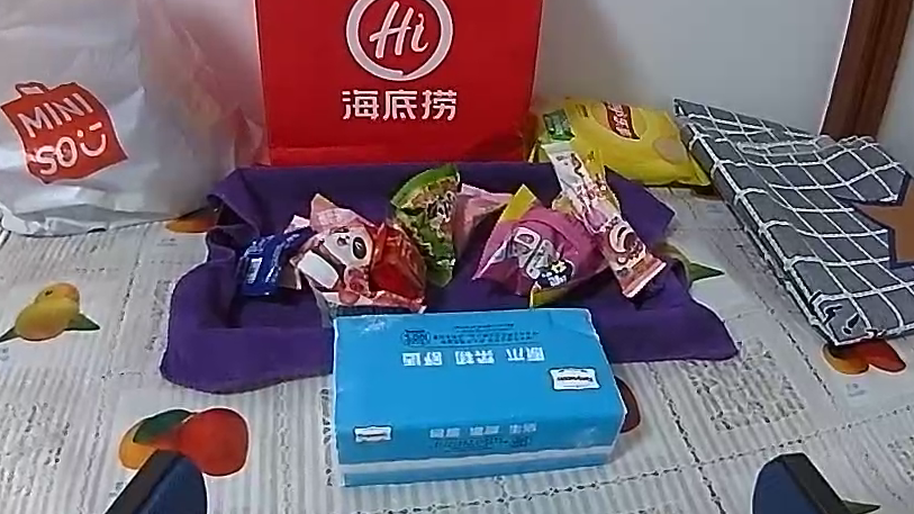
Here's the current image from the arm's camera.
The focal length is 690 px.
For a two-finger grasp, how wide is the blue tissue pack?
My estimate is 93 mm.
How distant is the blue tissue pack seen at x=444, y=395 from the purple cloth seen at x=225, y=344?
About 149 mm apart.
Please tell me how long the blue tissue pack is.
I'd say 151 mm.
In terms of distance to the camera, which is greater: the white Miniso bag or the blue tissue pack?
Farther: the white Miniso bag
